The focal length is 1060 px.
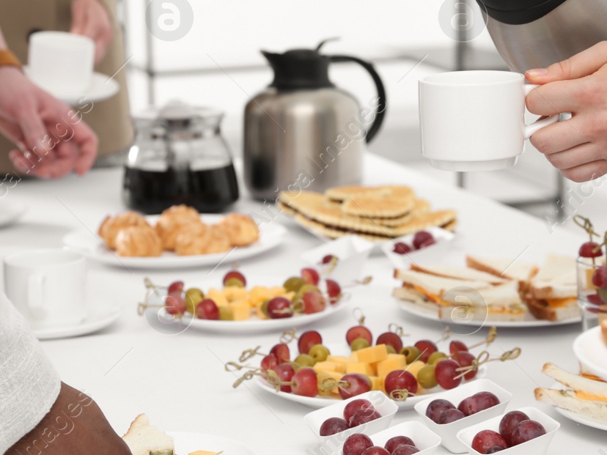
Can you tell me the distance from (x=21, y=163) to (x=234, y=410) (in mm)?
1134

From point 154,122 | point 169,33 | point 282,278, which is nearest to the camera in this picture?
point 282,278

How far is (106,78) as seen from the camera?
2.06 meters

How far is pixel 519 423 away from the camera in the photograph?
3.10 ft

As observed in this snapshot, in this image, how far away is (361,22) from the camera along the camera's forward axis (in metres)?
5.50

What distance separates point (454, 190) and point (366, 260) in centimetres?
61

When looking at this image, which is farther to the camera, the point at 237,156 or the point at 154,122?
the point at 237,156

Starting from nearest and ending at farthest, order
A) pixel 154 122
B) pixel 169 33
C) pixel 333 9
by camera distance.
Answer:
pixel 154 122
pixel 169 33
pixel 333 9

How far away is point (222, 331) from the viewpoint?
54.9 inches

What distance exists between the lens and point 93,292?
1.59m

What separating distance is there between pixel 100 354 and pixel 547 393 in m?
0.57

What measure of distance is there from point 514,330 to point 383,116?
0.64 m

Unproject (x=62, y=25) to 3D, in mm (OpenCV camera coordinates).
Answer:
(-563, -473, 2460)

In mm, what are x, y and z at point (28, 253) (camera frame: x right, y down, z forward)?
(-372, 35, 1445)

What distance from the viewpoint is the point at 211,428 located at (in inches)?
42.9

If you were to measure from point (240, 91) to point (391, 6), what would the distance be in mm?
934

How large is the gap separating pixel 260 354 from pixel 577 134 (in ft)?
1.60

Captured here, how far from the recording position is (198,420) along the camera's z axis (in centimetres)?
111

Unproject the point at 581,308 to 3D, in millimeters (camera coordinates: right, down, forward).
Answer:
(317, 92, 1211)

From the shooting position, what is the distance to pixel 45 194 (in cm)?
223

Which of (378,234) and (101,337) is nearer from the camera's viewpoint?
(101,337)

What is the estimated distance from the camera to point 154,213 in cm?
198

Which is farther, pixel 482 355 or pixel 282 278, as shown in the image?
pixel 282 278
